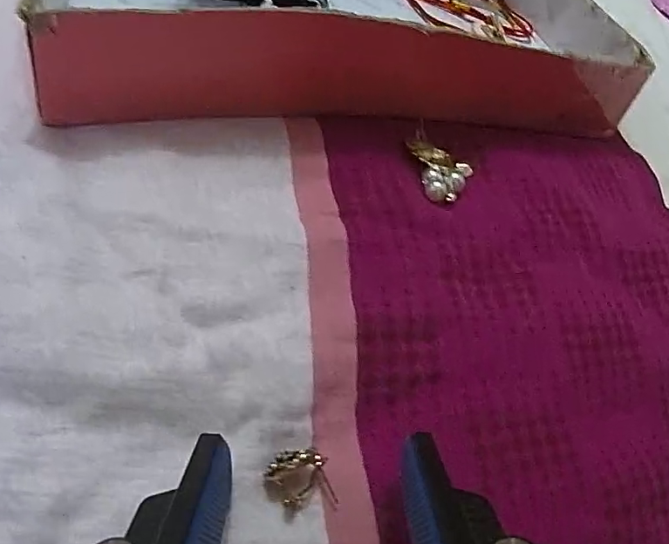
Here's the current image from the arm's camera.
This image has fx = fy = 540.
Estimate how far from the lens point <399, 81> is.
18.9 centimetres.
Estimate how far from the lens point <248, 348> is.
13.6 centimetres.
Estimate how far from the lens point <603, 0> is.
40.0 centimetres.
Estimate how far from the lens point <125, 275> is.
13.7 centimetres.
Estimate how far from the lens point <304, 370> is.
13.6 centimetres.
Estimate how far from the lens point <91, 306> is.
13.0 centimetres.
